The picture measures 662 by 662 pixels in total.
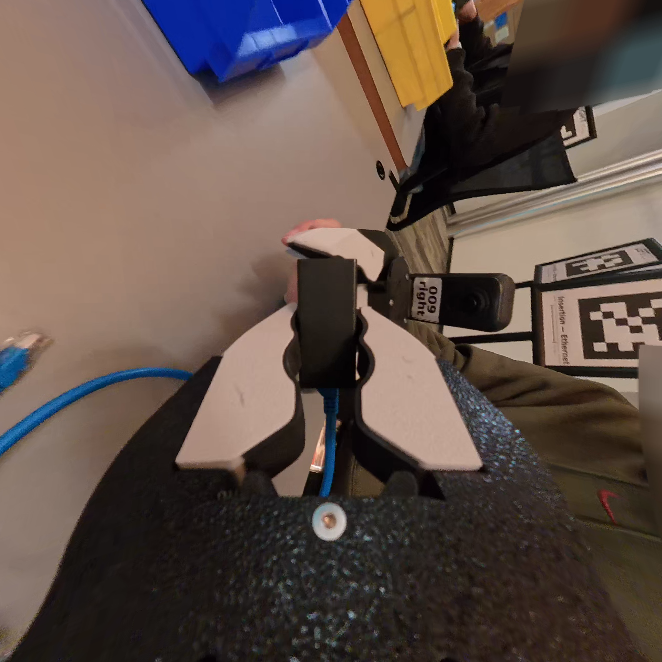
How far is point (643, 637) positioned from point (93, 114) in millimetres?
596

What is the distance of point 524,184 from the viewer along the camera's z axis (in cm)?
97.9

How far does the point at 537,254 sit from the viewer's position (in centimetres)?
292.6

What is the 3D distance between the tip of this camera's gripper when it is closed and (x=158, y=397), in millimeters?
143

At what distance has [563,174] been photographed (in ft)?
3.10

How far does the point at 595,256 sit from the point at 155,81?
1281mm

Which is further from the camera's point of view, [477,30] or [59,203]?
[477,30]

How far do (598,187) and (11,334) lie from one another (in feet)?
13.94

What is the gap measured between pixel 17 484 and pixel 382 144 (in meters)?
0.64

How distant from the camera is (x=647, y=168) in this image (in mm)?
2698

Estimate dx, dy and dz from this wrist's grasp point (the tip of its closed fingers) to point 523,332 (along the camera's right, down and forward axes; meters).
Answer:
(0.496, 0.015, 0.572)

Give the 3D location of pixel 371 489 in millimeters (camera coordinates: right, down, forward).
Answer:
(49, 190, 332)

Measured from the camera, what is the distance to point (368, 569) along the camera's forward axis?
43mm

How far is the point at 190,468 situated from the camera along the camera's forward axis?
2.41 inches

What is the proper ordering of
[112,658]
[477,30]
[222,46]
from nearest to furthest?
[112,658], [222,46], [477,30]

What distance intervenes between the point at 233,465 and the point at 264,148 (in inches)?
12.77

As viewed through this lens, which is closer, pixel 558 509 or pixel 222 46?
pixel 558 509

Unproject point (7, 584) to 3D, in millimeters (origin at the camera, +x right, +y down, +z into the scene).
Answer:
(-158, 124, 135)

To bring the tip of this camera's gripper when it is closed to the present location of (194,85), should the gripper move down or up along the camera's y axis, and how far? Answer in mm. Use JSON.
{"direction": "up", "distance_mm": 198}

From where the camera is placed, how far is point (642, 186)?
275.6 cm

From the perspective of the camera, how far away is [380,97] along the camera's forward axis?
0.51 meters

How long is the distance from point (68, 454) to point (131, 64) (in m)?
0.26

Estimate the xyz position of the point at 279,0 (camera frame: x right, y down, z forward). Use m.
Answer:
(-0.058, -0.372, 0.313)

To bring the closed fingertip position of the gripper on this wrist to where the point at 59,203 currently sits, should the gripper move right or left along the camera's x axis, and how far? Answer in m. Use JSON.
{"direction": "left", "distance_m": 0.158}

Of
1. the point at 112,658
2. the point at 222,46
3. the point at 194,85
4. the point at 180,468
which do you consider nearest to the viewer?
the point at 112,658

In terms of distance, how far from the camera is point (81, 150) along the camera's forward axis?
0.17 m
